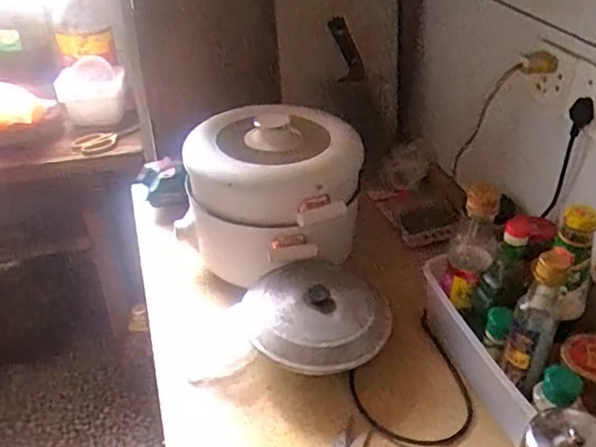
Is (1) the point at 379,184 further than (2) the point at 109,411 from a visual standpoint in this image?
No

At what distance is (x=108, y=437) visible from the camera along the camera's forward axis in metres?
1.626

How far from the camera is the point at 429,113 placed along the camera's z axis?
44.21 inches

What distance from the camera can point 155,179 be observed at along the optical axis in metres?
1.085

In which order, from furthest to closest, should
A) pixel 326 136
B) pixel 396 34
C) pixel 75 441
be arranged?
1. pixel 75 441
2. pixel 396 34
3. pixel 326 136

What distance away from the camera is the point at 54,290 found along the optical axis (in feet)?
5.412

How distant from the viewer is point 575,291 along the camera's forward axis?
0.646 meters

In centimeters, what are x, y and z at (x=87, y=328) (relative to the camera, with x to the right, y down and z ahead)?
(-59.1, 29.6, 168.2)

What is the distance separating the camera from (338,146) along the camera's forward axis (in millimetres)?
861

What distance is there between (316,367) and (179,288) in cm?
31.7

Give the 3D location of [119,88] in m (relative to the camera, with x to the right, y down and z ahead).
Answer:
(-0.464, -0.350, 1.550)

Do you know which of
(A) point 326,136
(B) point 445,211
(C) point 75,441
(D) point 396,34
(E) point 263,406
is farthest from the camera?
(C) point 75,441

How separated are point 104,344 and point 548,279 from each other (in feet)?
4.539

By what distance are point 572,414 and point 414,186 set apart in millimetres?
575

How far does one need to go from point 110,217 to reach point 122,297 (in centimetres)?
24.4

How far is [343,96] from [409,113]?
137 millimetres

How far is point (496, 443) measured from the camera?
0.696 metres

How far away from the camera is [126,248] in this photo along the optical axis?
1568 millimetres

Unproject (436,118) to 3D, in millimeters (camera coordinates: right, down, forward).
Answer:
(270, -205, 1127)

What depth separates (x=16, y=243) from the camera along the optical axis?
5.225 ft

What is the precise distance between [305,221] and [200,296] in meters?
0.215

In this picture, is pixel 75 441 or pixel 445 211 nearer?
pixel 445 211

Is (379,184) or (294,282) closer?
(294,282)
